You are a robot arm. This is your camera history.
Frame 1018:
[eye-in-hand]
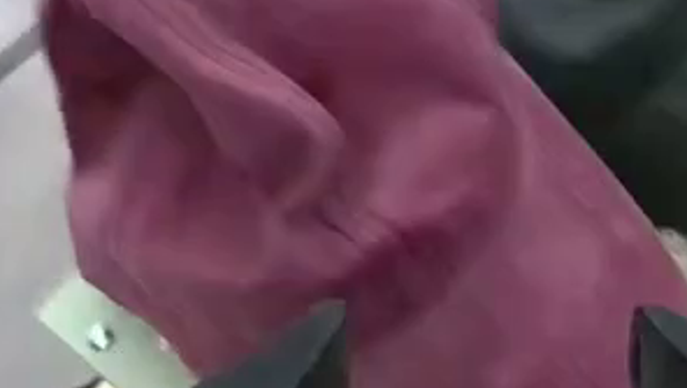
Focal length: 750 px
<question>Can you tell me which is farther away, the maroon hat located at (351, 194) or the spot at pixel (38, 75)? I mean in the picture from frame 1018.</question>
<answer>It's the spot at pixel (38, 75).</answer>
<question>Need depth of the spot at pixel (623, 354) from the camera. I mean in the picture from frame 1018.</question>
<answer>The spot at pixel (623, 354) sits about 0.203 metres away.</answer>
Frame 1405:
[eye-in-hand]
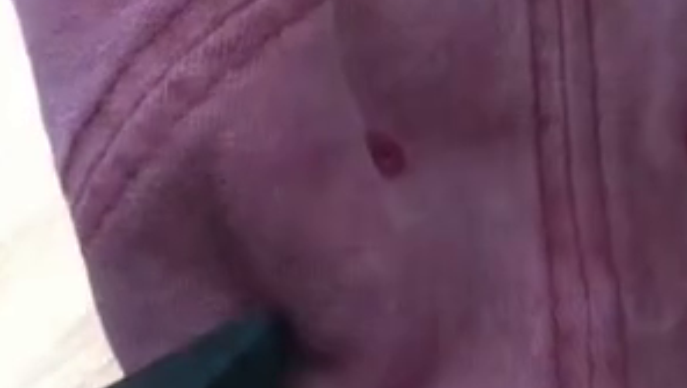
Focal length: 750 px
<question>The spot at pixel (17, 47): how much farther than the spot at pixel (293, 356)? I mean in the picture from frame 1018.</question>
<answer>Roughly 1.761 metres.</answer>
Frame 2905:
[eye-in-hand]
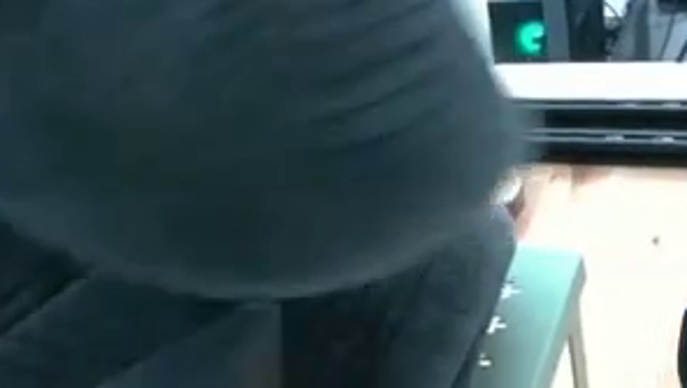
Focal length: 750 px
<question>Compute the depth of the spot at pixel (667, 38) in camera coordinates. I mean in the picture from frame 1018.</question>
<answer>Close to 0.254 metres.</answer>
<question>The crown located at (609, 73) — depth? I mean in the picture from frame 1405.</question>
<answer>Estimated at 0.111 metres.</answer>
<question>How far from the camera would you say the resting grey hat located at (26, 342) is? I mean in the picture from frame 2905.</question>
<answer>Somewhere near 0.148 metres.</answer>
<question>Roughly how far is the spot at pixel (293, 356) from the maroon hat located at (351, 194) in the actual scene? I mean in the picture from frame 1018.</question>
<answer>About 0.121 metres, straight-line.</answer>
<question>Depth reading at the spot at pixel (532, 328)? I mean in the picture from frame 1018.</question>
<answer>It's 0.203 metres away.</answer>
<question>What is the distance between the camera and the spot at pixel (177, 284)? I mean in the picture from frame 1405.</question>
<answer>Depth: 0.113 metres.</answer>
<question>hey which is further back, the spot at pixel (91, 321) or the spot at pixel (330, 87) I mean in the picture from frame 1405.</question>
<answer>The spot at pixel (91, 321) is deeper.</answer>
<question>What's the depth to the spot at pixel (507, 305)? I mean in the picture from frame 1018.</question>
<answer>That's 0.205 metres.</answer>
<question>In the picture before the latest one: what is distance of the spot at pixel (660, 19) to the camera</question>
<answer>Around 0.107 metres.</answer>
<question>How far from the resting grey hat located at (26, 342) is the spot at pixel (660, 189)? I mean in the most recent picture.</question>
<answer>They're about 0.472 metres apart.</answer>
